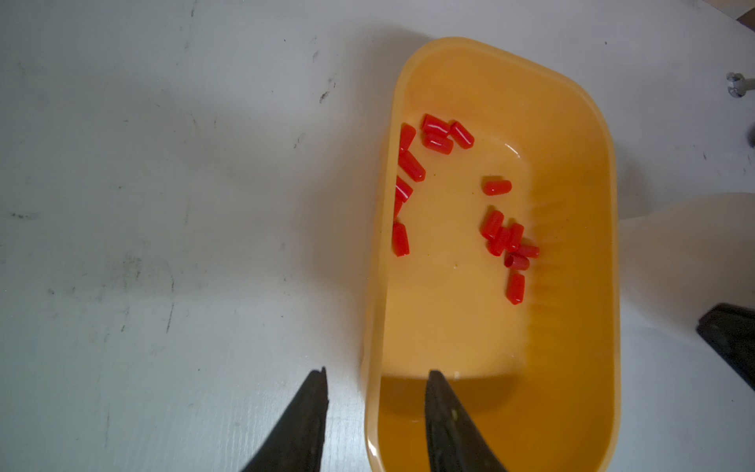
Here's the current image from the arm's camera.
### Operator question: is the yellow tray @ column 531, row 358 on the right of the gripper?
yes

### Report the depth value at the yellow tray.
~21.0 centimeters

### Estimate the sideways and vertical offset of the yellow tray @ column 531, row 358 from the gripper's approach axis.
right: 12.3 centimeters, then down: 8.9 centimeters

